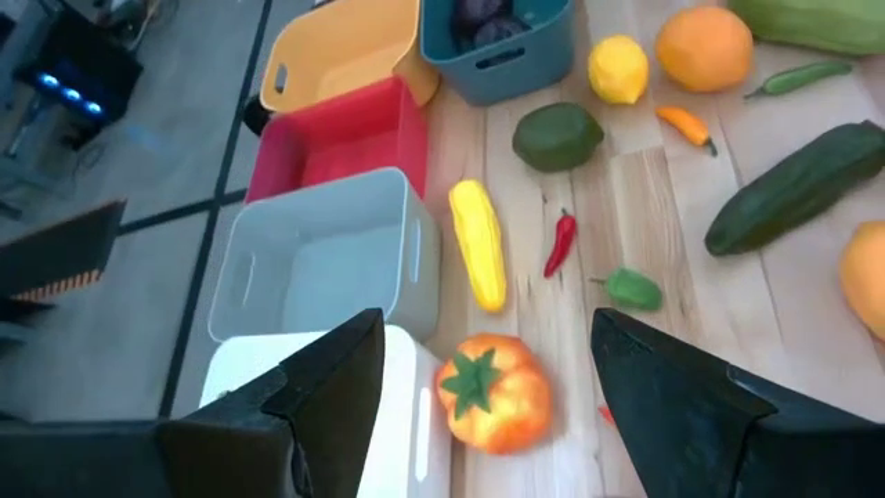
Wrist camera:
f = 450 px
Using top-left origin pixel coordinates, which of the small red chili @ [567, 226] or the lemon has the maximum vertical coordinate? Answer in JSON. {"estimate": "the small red chili"}
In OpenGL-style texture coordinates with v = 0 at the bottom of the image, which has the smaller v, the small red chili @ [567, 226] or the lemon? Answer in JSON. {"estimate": "the small red chili"}
